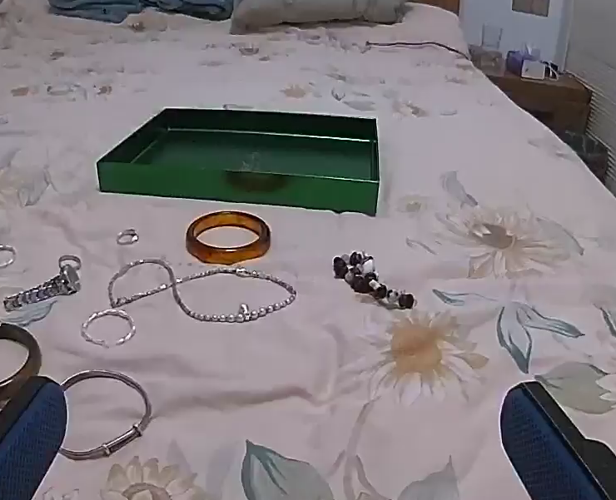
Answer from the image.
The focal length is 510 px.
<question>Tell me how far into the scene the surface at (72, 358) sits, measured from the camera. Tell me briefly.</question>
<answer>From where the picture was taken, the surface at (72, 358) is about 32.0 cm away.</answer>
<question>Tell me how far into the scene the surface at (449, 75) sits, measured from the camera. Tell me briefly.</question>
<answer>From where the picture was taken, the surface at (449, 75) is about 113.6 cm away.</answer>
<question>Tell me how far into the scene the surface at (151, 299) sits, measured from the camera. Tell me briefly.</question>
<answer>From where the picture was taken, the surface at (151, 299) is about 38.3 cm away.</answer>
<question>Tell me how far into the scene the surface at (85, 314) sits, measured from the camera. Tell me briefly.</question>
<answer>From where the picture was taken, the surface at (85, 314) is about 36.0 cm away.</answer>
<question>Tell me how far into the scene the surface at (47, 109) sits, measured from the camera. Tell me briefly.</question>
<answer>From where the picture was taken, the surface at (47, 109) is about 78.6 cm away.</answer>
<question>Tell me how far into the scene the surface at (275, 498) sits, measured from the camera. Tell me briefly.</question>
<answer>From where the picture was taken, the surface at (275, 498) is about 24.7 cm away.</answer>
